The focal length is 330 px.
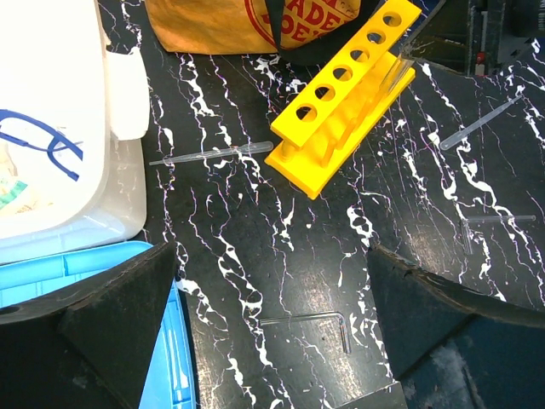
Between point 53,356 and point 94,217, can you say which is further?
point 94,217

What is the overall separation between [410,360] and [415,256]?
1.061 feet

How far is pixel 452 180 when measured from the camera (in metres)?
0.426

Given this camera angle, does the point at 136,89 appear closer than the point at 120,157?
Yes

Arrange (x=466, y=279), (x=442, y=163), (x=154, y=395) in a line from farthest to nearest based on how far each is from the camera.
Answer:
(x=442, y=163)
(x=466, y=279)
(x=154, y=395)

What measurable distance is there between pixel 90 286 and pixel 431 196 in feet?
1.358

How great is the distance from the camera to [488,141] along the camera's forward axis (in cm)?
44.4

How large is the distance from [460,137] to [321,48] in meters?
0.219

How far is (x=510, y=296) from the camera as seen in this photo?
0.392 m

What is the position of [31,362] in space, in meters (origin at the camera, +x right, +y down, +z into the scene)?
(-0.046, 0.029, 0.062)

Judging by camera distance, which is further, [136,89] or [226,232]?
[226,232]

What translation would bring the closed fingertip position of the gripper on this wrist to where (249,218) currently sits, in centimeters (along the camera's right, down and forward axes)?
(-2.8, -0.6, 25.1)

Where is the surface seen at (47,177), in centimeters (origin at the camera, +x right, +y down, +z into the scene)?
(-26.2, -3.5, 38.0)

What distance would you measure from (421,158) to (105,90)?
370mm

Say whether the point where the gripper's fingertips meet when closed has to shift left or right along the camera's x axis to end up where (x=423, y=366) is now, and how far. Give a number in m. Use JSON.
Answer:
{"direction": "right", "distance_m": 0.045}

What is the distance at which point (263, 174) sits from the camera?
41.5 cm

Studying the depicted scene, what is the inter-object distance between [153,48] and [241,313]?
1.216ft

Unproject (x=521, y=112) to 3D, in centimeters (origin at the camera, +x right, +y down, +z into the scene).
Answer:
(34.6, -13.2, 45.8)

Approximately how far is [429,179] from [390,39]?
176mm

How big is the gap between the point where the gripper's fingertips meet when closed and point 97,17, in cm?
24.0

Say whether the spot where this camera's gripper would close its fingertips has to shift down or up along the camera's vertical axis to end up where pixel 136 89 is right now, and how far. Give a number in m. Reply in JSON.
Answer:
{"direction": "up", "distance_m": 0.118}

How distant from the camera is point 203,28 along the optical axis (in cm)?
41.7

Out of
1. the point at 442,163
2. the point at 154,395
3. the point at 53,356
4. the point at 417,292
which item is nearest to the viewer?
the point at 53,356

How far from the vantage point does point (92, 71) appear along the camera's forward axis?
242 millimetres

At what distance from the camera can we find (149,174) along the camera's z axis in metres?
0.407

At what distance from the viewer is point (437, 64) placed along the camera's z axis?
293 mm

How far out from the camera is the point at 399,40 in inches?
18.90
